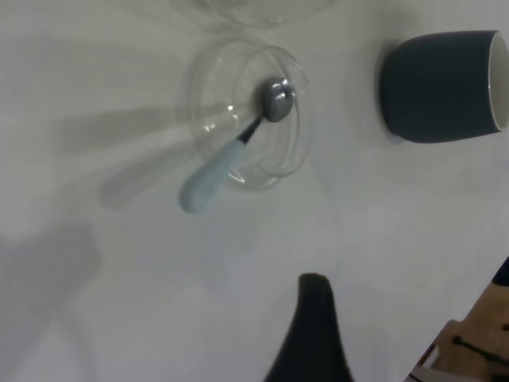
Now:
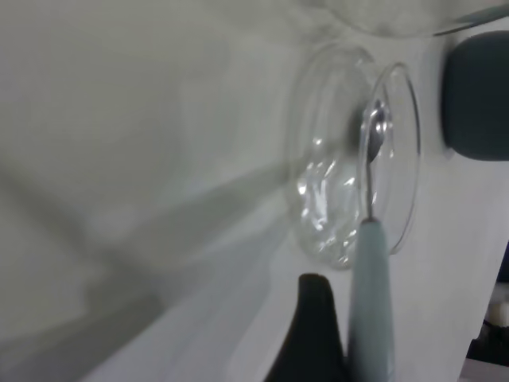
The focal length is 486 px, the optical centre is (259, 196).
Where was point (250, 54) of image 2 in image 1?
[153, 36]
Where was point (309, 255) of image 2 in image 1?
[215, 180]
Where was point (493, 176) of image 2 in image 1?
[479, 172]
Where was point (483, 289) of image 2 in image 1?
[471, 277]
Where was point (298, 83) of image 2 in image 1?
[199, 59]
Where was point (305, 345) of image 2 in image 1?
on the gripper
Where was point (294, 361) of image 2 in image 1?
on the gripper
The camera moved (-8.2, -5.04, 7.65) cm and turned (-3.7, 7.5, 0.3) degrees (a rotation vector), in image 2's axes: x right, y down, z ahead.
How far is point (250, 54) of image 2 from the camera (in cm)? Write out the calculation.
Same point in image 1: (153, 36)
Lens distortion: small
Without the rotation = (153, 36) rotated by (3.7, -7.5, -0.3) degrees = (79, -6)
Disparity in x = 79 - 250 = -171 px
Pixels from centre = 79 - 259 = -180 px
Depth = (focal length · move right - pixels from centre · move ahead) / disparity = (486 · (-8.2) - (-180) · 7.65) / (-171) = (-3985.2 - (-1377)) / (-171) = -2608.2 / (-171) = 15.3 cm
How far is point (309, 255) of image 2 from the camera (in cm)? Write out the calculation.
Same point in image 1: (215, 180)
Lens distortion: small
Without the rotation = (215, 180) rotated by (3.7, -7.5, -0.3) degrees = (149, 148)
Disparity in x = 149 - 309 = -160 px
Pixels from centre = 149 - 259 = -110 px
Depth = (focal length · move right - pixels from centre · move ahead) / disparity = (486 · (-8.2) - (-110) · 7.65) / (-160) = (-3985.2 - (-841.5)) / (-160) = -3143.7 / (-160) = 19.6 cm
